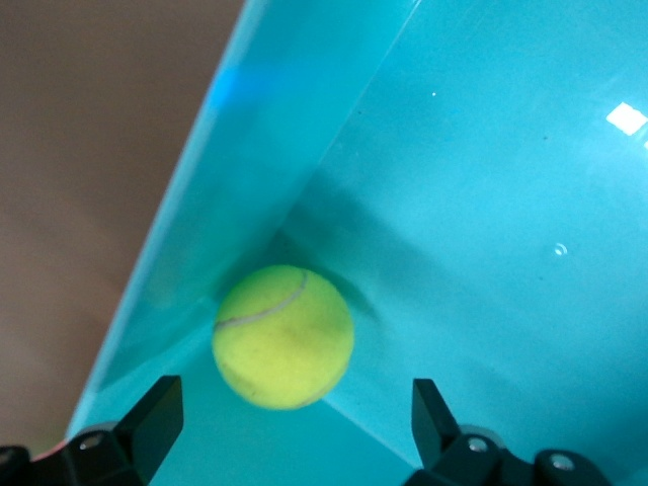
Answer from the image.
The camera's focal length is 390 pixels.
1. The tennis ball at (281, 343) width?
approx. 2.4 in
